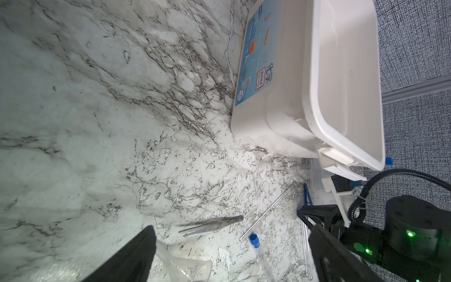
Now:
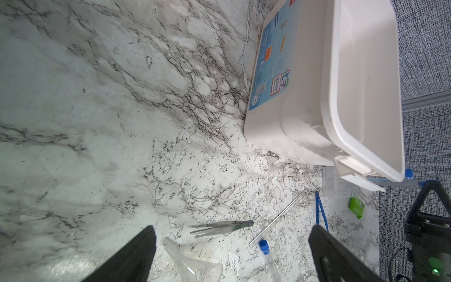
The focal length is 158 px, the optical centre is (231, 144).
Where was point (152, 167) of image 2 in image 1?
[135, 167]
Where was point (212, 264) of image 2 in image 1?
[202, 261]
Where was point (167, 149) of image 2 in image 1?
[150, 148]
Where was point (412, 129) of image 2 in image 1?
[393, 120]
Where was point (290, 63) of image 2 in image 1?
[274, 57]
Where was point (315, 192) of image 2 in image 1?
[303, 184]
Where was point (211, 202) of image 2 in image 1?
[199, 200]
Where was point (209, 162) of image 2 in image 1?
[195, 159]
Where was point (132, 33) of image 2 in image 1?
[106, 26]
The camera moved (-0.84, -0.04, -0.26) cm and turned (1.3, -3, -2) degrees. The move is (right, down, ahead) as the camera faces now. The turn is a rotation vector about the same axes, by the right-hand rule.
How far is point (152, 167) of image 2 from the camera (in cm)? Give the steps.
In image 1: (135, 167)
Lens distortion: small
With the camera's turn undone = (135, 167) rotated by (-1.3, 3, 2) degrees = (145, 167)
Disparity in x = 145 - 152 = -7 px, too small to triangulate
Depth ≈ 21.2 cm
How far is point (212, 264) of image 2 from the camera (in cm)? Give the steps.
In image 1: (202, 261)
Lens distortion: small, but non-square pixels can throw off triangulation
Depth ≈ 24.4 cm
